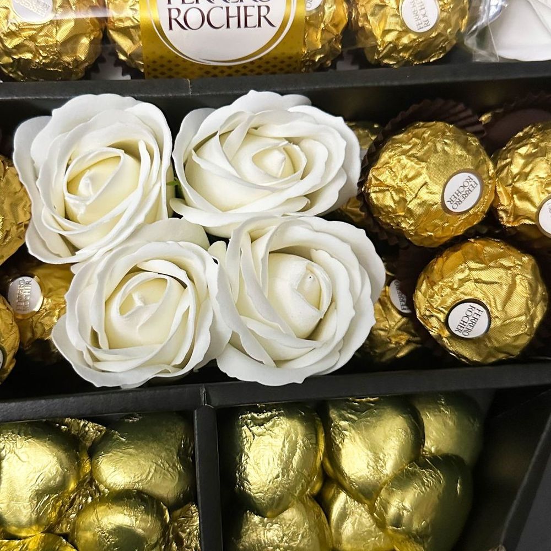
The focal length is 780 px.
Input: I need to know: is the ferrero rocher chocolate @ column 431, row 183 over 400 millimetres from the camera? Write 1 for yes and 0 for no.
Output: 0
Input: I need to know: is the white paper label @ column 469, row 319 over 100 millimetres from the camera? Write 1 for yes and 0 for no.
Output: 1
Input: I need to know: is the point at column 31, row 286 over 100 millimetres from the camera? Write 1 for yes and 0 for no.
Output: 1
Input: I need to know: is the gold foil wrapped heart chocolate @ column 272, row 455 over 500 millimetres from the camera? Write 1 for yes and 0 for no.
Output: 0
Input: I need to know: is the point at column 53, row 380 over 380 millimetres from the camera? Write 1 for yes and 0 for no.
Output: 0
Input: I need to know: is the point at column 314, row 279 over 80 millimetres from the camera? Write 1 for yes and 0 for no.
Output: 1
